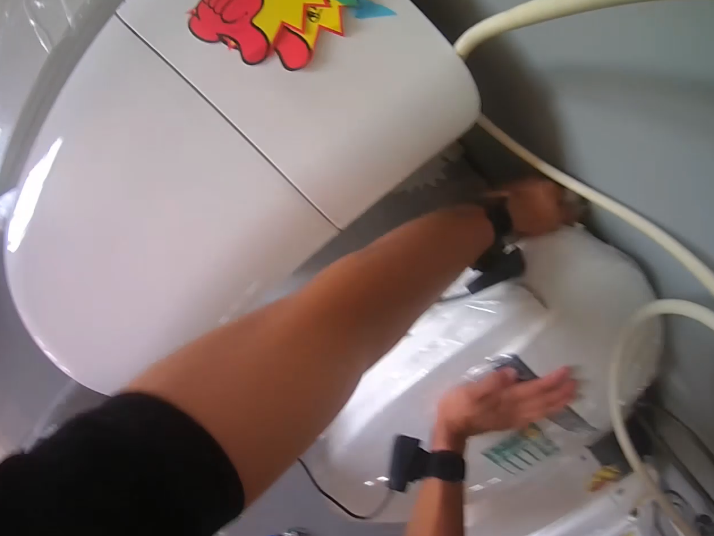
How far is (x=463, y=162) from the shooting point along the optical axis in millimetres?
750

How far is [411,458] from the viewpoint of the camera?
37.1cm

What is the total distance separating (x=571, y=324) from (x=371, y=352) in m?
0.254

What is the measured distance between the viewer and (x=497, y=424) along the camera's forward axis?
15.34 inches

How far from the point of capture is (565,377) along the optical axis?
36.1 centimetres

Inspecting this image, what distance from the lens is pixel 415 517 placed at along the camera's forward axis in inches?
12.43

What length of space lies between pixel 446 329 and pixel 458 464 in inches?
6.59

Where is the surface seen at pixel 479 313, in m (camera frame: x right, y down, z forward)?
(0.143, 0.051, 0.388)

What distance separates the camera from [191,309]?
359mm

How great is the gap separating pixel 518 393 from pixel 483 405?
0.047 meters

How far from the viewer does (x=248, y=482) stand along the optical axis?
135mm

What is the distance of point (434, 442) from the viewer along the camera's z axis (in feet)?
1.238

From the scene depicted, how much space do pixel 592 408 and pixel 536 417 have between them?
0.106 m

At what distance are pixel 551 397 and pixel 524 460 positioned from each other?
0.684ft

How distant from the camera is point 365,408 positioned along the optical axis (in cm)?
45.3

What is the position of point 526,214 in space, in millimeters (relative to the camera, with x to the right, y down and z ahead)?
(202, -69, 381)

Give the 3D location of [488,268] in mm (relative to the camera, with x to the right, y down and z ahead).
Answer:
(136, -1, 345)
